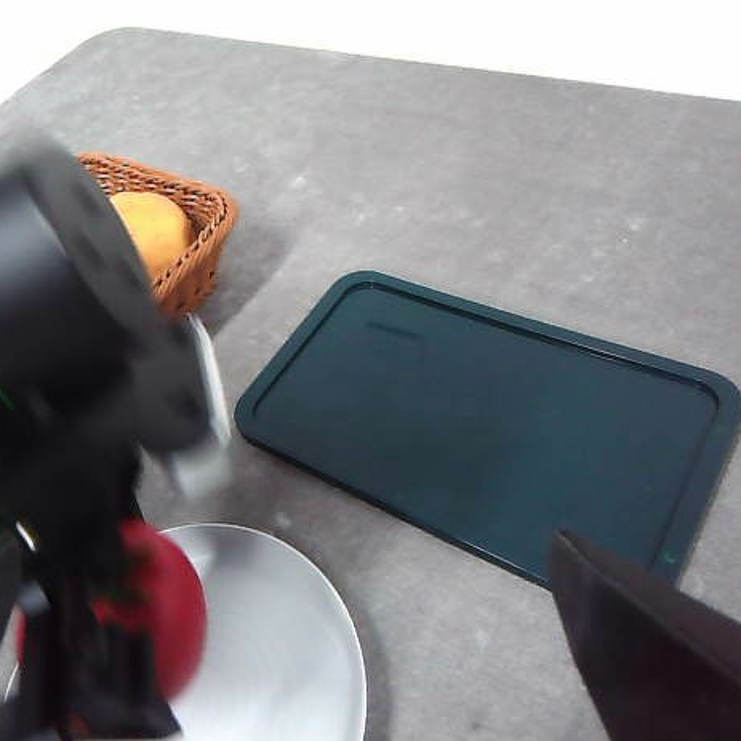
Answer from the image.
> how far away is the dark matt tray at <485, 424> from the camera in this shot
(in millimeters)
Around 426mm.
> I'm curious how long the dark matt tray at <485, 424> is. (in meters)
It measures roughly 0.266m.
